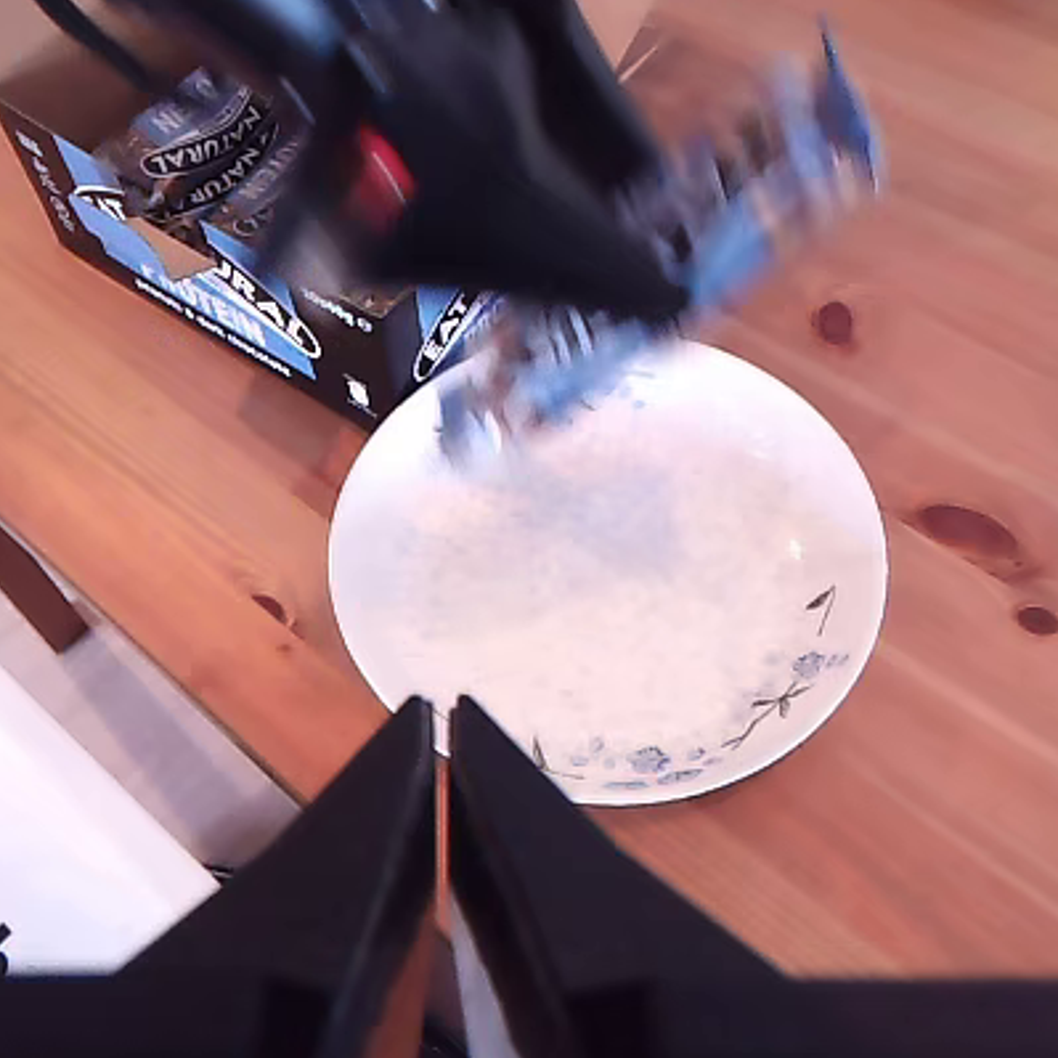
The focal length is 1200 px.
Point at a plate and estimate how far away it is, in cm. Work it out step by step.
Position in the image: (653, 582)
Opposite edges: (336, 609), (884, 549)
Apparent size = √((884 − 336)² + (609 − 549)²) = 551 px
Actual size ≈ 19.0 cm
Distance = focal length × actual size / apparent size = 1200 × 19.0 / 551 = 41.4 cm
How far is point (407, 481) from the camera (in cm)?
46.4
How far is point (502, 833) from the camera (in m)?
0.10
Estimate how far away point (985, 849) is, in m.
0.39
